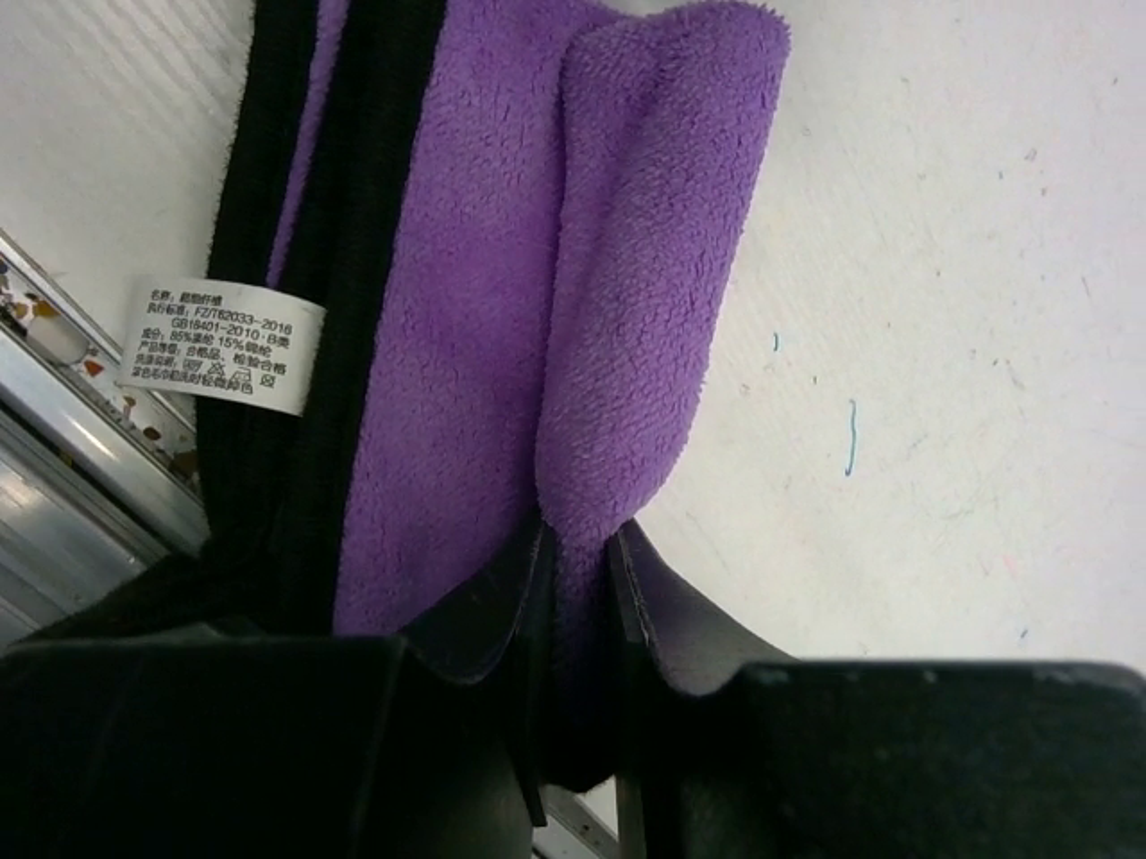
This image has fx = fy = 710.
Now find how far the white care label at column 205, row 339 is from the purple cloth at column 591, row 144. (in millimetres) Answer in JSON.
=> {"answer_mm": 82}
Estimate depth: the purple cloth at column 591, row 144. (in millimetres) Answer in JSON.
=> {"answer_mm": 138}
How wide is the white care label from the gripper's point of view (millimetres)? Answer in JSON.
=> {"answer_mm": 21}
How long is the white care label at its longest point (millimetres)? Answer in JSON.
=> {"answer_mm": 35}
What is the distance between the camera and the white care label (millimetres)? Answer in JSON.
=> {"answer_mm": 126}
